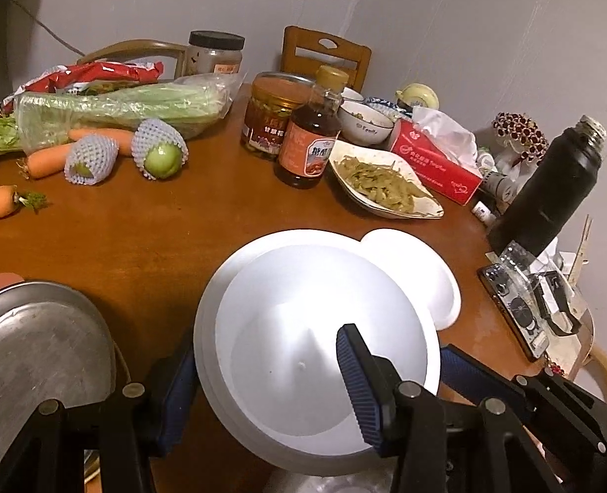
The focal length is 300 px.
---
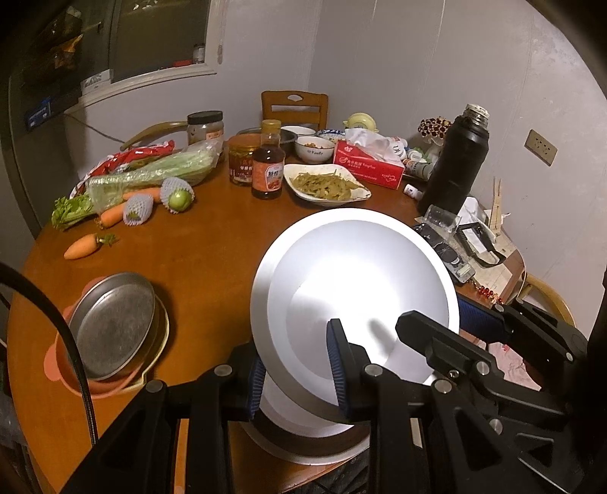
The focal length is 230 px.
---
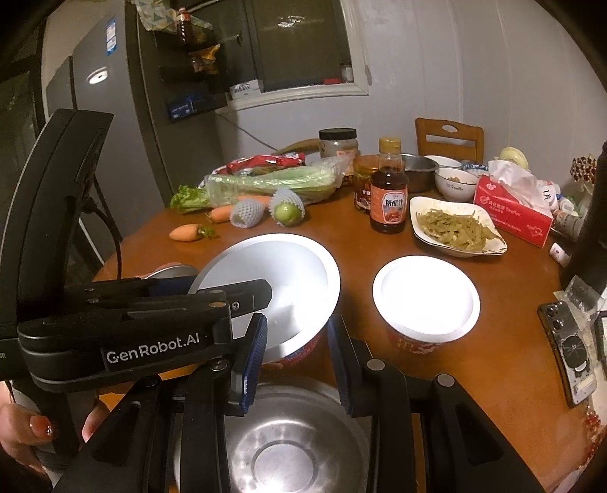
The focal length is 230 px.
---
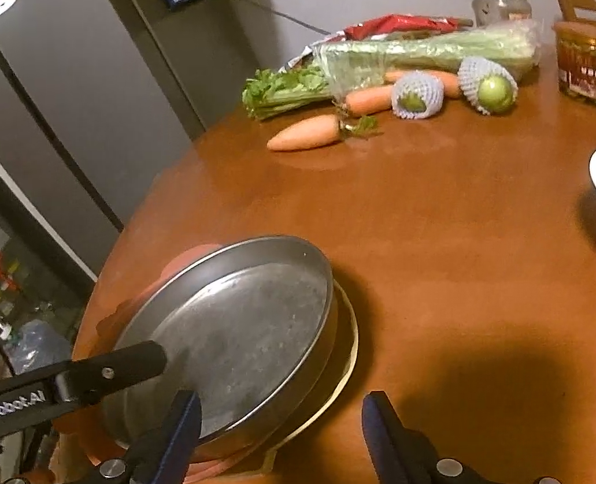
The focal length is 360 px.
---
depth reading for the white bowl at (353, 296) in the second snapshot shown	14.3 cm.
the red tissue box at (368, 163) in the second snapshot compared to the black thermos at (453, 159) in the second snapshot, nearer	The black thermos.
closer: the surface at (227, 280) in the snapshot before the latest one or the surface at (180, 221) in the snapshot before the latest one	The surface at (227, 280) in the snapshot before the latest one.
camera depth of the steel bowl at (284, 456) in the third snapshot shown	13.8 cm.
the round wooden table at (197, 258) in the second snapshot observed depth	31.1 cm.
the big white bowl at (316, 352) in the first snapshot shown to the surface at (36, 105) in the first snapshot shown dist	38.5 cm.
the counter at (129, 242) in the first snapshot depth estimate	23.7 cm.
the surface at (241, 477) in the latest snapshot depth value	14.5 cm.
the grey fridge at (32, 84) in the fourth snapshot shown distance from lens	78.0 cm.
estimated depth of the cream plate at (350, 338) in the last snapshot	17.4 cm.
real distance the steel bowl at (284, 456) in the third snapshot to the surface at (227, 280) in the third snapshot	15.2 cm.
